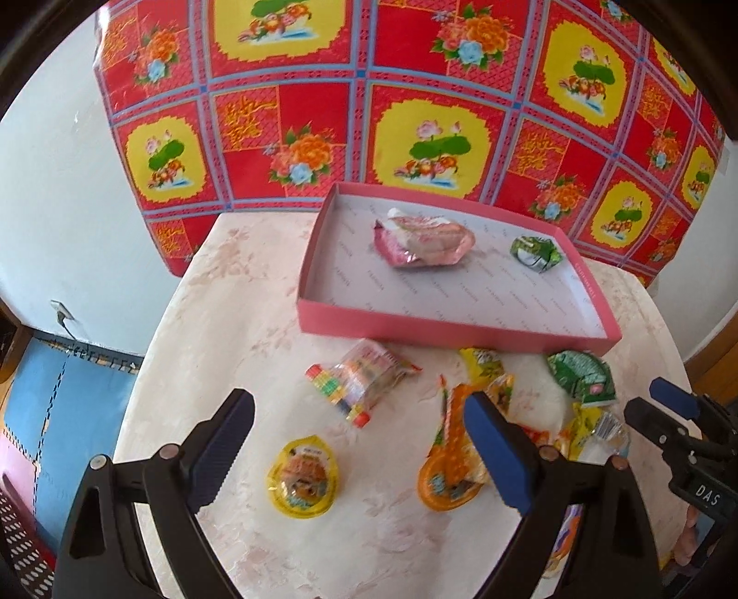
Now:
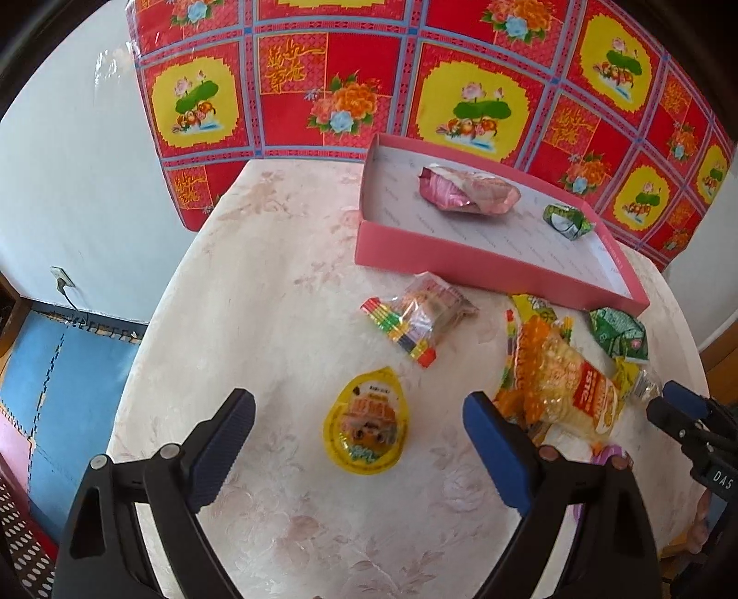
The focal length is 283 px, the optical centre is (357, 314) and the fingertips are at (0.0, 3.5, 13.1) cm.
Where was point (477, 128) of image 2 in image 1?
[436, 167]
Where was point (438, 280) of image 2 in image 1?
[375, 346]
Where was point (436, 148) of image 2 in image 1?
[395, 191]
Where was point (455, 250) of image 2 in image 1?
[388, 321]
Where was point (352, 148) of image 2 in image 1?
[314, 197]
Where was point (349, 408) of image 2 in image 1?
[286, 466]
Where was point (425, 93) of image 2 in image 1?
[380, 137]
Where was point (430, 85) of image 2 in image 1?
[383, 129]
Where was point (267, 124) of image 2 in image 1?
[232, 180]
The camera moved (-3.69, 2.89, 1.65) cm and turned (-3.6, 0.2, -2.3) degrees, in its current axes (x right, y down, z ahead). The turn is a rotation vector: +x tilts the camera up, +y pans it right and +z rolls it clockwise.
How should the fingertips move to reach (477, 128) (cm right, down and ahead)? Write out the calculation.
Match in image 1: (436, 167)
Lens distortion: too large to triangulate
Estimated depth: about 22.0 cm
Right of the camera: about 12.1 cm
Down from the camera: about -18.7 cm
Offset = (right, down, depth) - fingertips = (12.1, -18.7, 22.0) - (0.0, 3.5, 13.1) = (12.1, -22.2, 8.9) cm
Between the fingers? no
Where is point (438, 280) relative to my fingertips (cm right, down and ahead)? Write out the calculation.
Match in image 1: (375, 346)
Lens distortion: small
With the camera's turn undone = (375, 346) rotated by (3.6, -0.2, 2.3) degrees = (373, 329)
Parallax in x = 373 - 438 = -65 px
Pixels from centre = 373 - 357 = 16 px
Depth = (focal length * move right - pixels from centre * move ahead) / parallax = (283 * (-3.69) - 16 * 1.65) / (-65) = (-1044.27 - 26.4) / (-65) = -1070.67 / (-65) = 16.5 cm
Right of the camera: about 4.9 cm
Down from the camera: about -2.1 cm
Offset = (right, down, depth) - fingertips = (4.9, -2.1, 16.5) - (0.0, 3.5, 13.1) = (4.9, -5.6, 3.4) cm
Between the fingers? no
